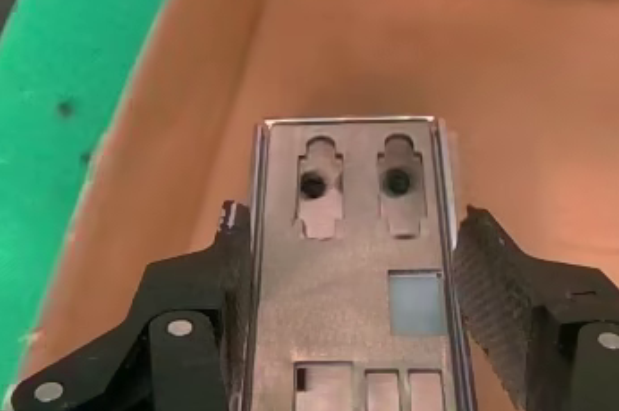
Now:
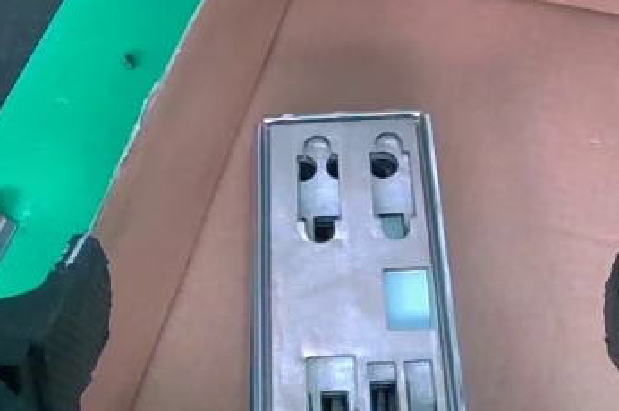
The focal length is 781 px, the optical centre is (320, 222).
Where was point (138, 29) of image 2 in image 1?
[70, 75]
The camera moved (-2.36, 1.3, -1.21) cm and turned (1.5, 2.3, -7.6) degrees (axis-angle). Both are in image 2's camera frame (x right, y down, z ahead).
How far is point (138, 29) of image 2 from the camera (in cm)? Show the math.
Match in image 1: (70, 75)
Lens distortion: small
Without the rotation = (70, 75) rotated by (-1.5, -2.3, 7.6) degrees = (57, 60)
Disparity in x = 57 - 138 = -81 px
Pixels from centre = 57 - 320 = -263 px
Depth = (focal length * move right - pixels from centre * move ahead) / disparity = (781 * (-2.36) - (-263) * (-1.21)) / (-81) = (-1843.16 - 318.23) / (-81) = -2161.39 / (-81) = 26.7 cm
